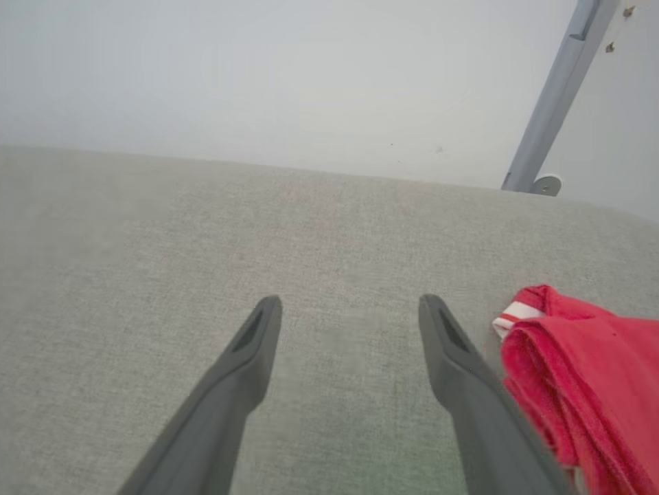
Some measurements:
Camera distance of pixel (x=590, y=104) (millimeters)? Somewhere near 445 mm.
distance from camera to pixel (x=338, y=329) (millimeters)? About 210 mm from the camera.
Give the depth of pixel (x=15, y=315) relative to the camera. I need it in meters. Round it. Close to 0.21 m.
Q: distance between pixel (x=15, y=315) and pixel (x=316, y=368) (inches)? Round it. That's roughly 8 in.
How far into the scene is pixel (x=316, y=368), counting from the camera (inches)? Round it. 8 in or so.
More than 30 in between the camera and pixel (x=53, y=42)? Nope
